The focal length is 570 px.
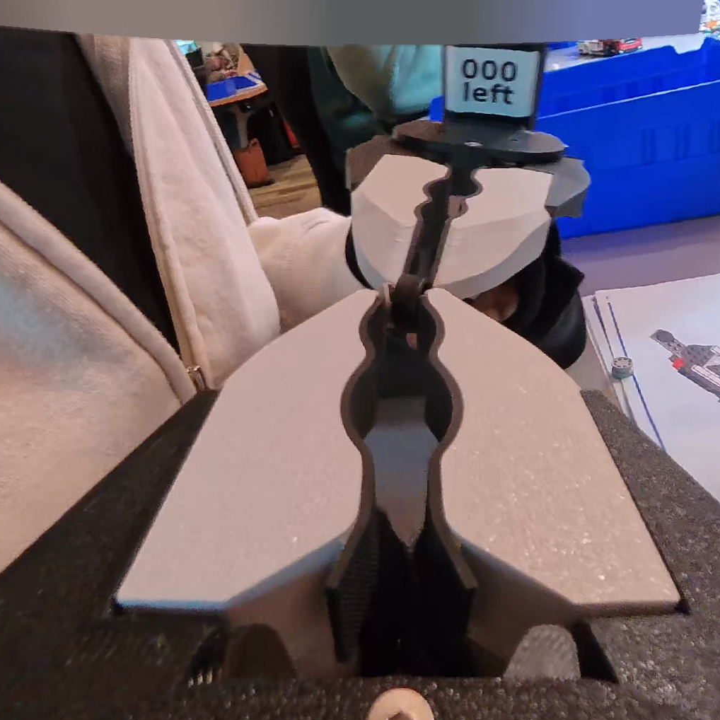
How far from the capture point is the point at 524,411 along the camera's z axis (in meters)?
0.089

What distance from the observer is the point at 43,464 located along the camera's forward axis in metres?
0.191

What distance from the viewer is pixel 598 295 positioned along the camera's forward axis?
0.365 metres

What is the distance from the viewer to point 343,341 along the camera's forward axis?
107 millimetres

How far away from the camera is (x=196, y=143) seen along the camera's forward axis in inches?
11.18

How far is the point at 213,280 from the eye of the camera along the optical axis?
0.890 feet

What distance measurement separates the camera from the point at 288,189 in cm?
386.0

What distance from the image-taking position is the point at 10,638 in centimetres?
6.5

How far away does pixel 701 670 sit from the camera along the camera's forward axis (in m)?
0.057

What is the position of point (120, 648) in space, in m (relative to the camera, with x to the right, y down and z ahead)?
(-0.024, 0.029, 0.063)
